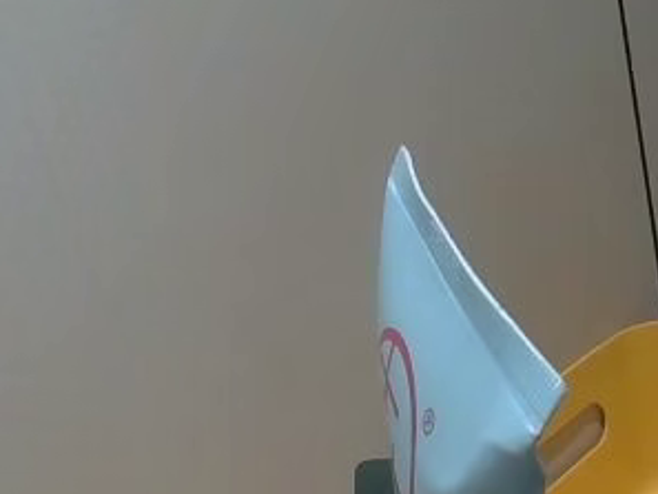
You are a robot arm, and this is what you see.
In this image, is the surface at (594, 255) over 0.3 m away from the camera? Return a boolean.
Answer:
true
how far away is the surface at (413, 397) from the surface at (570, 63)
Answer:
approximately 0.402 m
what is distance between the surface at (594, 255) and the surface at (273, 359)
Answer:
approximately 0.238 m
